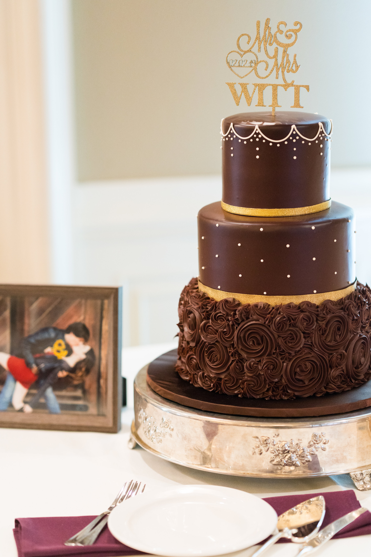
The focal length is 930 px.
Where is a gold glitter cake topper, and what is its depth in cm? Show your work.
Pixel: (267, 63)
Opposite edges: (249, 106), (280, 21)
Size in the image = sqrt((280 - 249)**2 + (106 - 21)**2) = 90 px
True size ~ 13.2 cm
Depth = focal length * true size / size in the image = 930 * 13.2 / 90 = 136.4 cm
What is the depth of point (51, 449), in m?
1.377
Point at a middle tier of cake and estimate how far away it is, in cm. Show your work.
Pixel: (277, 251)
Opposite edges: (199, 251), (355, 252)
Size in the image = sqrt((355 - 199)**2 + (252 - 251)**2) = 156 px
True size ~ 21.5 cm
Depth = focal length * true size / size in the image = 930 * 21.5 / 156 = 128.2 cm
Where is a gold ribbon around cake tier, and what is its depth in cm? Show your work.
Pixel: (276, 299)
Opposite edges: (200, 291), (352, 291)
Size in the image = 352 - 200 = 152 px
True size ~ 21.2 cm
Depth = focal length * true size / size in the image = 930 * 21.2 / 152 = 129.7 cm
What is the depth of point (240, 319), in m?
1.276
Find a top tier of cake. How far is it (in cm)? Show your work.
Pixel: (276, 161)
Opposite edges: (222, 169), (329, 154)
Size in the image = sqrt((329 - 222)**2 + (169 - 154)**2) = 108 px
True size ~ 15.0 cm
Depth = focal length * true size / size in the image = 930 * 15.0 / 108 = 129.2 cm
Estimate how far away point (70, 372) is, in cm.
146.2
